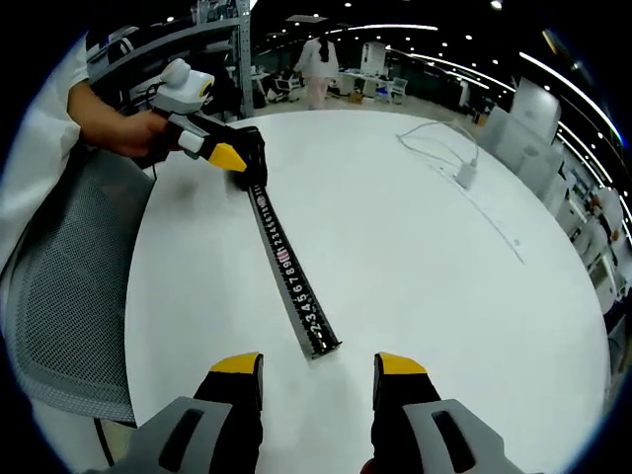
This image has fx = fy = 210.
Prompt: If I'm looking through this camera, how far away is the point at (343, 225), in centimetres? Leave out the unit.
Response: 25.1

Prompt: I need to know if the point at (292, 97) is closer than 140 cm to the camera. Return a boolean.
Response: False

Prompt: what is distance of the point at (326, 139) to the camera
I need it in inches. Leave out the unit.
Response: 16.0

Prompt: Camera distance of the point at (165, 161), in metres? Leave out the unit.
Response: 0.375

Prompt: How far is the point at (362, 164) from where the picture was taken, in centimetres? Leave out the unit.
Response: 34.9

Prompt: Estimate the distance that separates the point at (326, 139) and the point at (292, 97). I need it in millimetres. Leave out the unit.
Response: 3776

